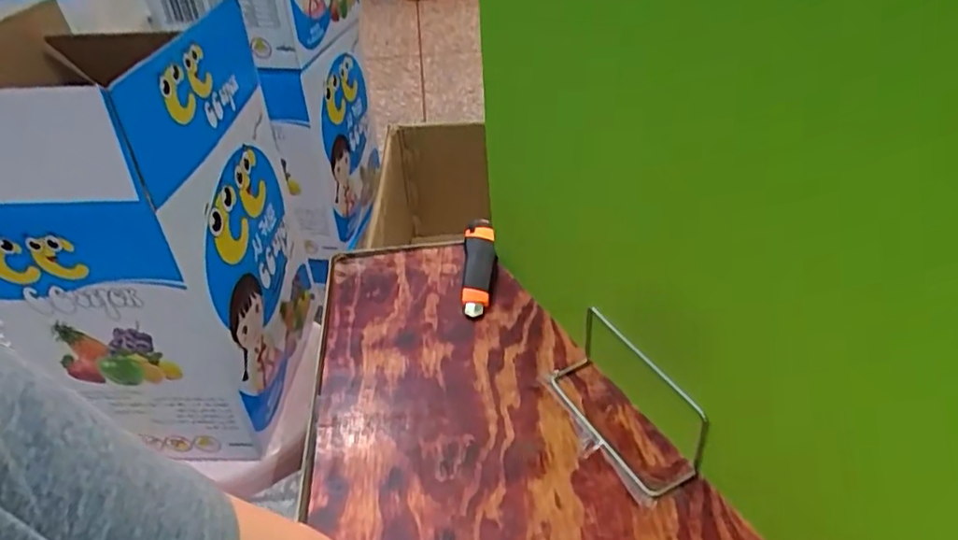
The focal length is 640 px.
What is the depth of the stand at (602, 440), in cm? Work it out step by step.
Edge pixels: (589, 307), (657, 498)
Physical span across the view ≈ 17.1 cm
Span in pixels = √((657 - 589)² + (498 - 307)²) = 203 px
Distance = focal length · physical span / span in pixels = 640 · 17.1 / 203 = 53.9 cm
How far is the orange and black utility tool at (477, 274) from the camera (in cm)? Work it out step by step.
Edge pixels: (482, 218), (477, 318)
Physical span across the view ≈ 11.5 cm
Span in pixels = √((482 - 477)² + (318 - 218)²) = 100 px
Distance = focal length · physical span / span in pixels = 640 · 11.5 / 100 = 73.6 cm
